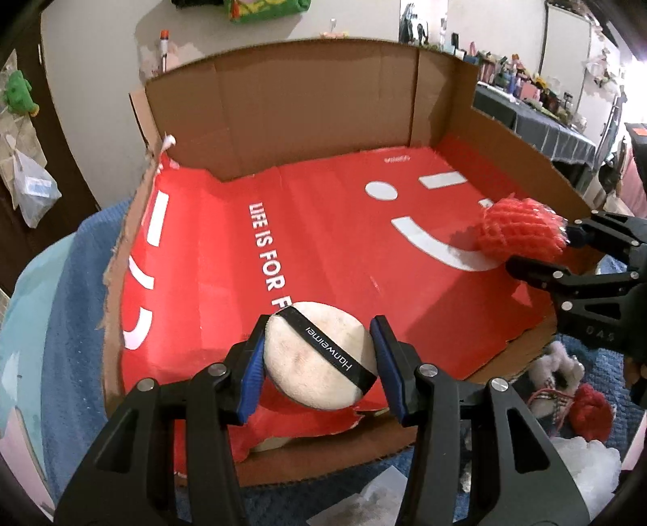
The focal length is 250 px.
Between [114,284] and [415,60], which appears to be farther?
[415,60]

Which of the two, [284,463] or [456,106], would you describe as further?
[456,106]

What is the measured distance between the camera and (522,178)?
194mm

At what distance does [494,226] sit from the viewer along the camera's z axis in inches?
5.84

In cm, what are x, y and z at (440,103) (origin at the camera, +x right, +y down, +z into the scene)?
(15.0, -19.6, 24.5)

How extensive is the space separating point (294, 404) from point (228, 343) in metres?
0.052

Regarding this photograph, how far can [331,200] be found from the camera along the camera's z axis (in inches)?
8.65

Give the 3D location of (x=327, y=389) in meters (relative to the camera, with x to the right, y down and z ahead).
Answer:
(0.003, 0.053, 0.091)

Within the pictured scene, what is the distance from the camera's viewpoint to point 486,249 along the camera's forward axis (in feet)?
0.524

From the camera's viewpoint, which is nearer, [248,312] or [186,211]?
[248,312]

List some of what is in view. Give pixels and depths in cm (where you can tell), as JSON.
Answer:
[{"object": "round cream powder puff", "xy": [313, 364], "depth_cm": 9.7}, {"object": "netting", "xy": [518, 235], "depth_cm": 13.4}, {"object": "shallow cardboard box", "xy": [307, 93], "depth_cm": 20.5}, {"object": "red pom-pom", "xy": [593, 410]}]

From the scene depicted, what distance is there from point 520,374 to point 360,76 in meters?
0.276

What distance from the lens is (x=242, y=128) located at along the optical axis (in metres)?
0.212

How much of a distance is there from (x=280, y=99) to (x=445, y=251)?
202 mm

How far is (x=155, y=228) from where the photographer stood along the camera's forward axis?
15.2 cm

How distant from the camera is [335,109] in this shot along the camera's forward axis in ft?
0.745

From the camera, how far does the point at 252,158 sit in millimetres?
242

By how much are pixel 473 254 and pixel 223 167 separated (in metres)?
0.252
